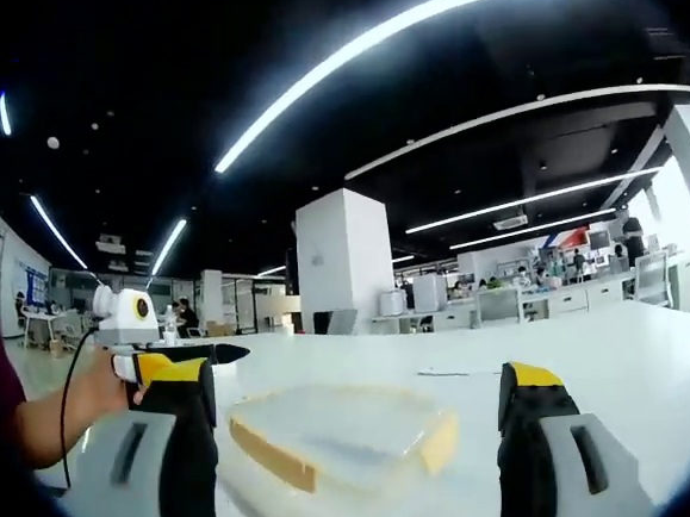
Seen from the camera, pixel column 464, row 446 lies at a depth of 0.20 metres.
From the lens, pixel column 359, row 298 is about 3.18 metres away.
The straight-line distance between pixel column 464, row 446 and pixel column 204, row 161 is 3.45 metres.
From the lens, pixel column 412, row 247 is about 5.48 metres away.
The depth of pixel column 337, row 136 is 2.62 metres.
From the lens, pixel column 515, row 359 is about 0.44 metres away.
